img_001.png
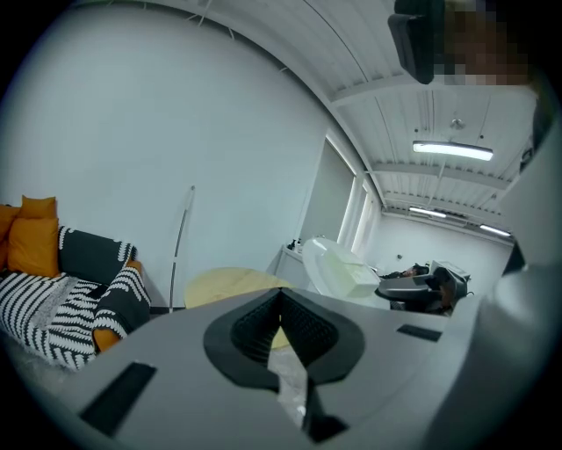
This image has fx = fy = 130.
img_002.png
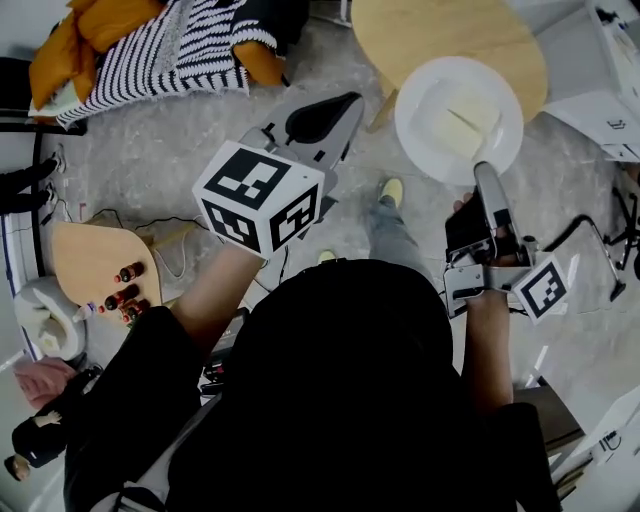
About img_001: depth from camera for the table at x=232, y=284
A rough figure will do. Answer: ~613 millimetres
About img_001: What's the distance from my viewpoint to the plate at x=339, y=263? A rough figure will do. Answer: ~160 millimetres
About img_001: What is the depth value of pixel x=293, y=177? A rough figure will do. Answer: ~1415 millimetres
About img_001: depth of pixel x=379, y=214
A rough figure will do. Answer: ~4453 millimetres
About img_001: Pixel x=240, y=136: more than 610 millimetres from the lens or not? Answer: yes
